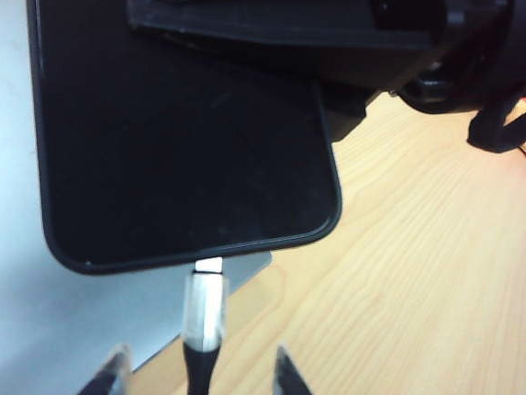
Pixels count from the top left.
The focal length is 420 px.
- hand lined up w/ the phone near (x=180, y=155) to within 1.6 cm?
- no
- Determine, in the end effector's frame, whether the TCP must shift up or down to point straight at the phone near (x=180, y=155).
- up
